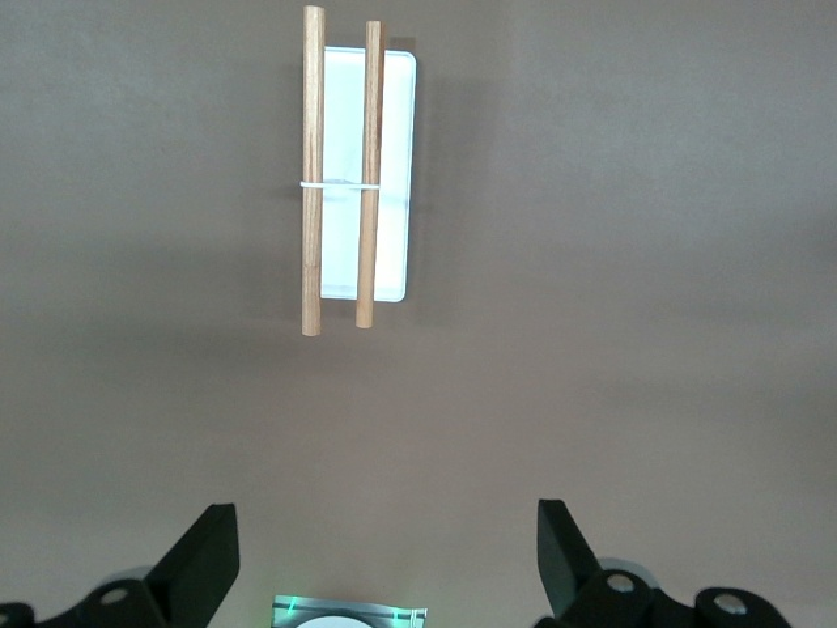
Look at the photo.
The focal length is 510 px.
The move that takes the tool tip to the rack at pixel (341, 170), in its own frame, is 7 centimetres to the left, 18 centimetres up and 35 centimetres forward.
